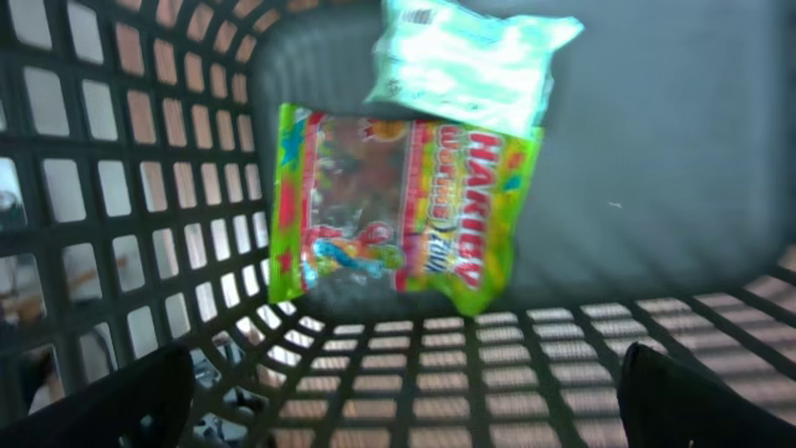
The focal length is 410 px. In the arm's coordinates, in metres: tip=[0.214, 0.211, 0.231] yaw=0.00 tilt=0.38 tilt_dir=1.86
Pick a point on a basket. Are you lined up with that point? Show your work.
Basket: at (133, 198)
Where the gripper would land: (429, 249)
Gap right in the picture ~ -0.146 m
Gap up in the picture ~ 0.035 m
Picture right, in the arm's axes = (cos(yaw), sin(yaw)) = (cos(0.00), sin(0.00)) = (1.000, 0.000)
Picture up, in the arm's axes = (-sin(yaw), cos(yaw)) = (0.000, 1.000)
Move = gap right * picture right + gap up * picture up = -0.146 * (1.000, 0.000) + 0.035 * (0.000, 1.000) = (-0.146, 0.035) m
Goal = tip + move = (0.214, 0.211) + (-0.146, 0.035) = (0.068, 0.246) m
Length of the move = sqrt((-0.146)**2 + 0.035**2) = 0.150 m
Lined up (within 0.02 m)? 0.150 >= 0.02, so no
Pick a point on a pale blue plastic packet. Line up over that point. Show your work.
Pale blue plastic packet: at (463, 61)
Where the gripper would land: (429, 249)
Gap right in the picture ~ 0.021 m
Gap up in the picture ~ 0.129 m
Picture right, in the arm's axes = (cos(yaw), sin(yaw)) = (cos(0.00), sin(0.00)) = (1.000, 0.000)
Picture up, in the arm's axes = (-sin(yaw), cos(yaw)) = (0.000, 1.000)
Move = gap right * picture right + gap up * picture up = 0.021 * (1.000, 0.000) + 0.129 * (0.000, 1.000) = (0.021, 0.129) m
Goal = tip + move = (0.214, 0.211) + (0.021, 0.129) = (0.235, 0.340) m
Length of the move = sqrt(0.021**2 + 0.129**2) = 0.131 m
Already lined up (within 0.02 m)? 0.131 >= 0.02, so no
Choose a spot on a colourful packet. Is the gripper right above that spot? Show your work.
Colourful packet: at (399, 197)
Where the gripper would land: (429, 249)
Gap right in the picture ~ -0.021 m
Gap up in the picture ~ 0.036 m
Picture right, in the arm's axes = (cos(yaw), sin(yaw)) = (cos(0.00), sin(0.00)) = (1.000, 0.000)
Picture up, in the arm's axes = (-sin(yaw), cos(yaw)) = (0.000, 1.000)
Move = gap right * picture right + gap up * picture up = -0.021 * (1.000, 0.000) + 0.036 * (0.000, 1.000) = (-0.021, 0.036) m
Goal = tip + move = (0.214, 0.211) + (-0.021, 0.036) = (0.193, 0.247) m
Length of the move = sqrt((-0.021)**2 + 0.036**2) = 0.042 m
Lined up (within 0.02 m)? 0.042 >= 0.02, so no
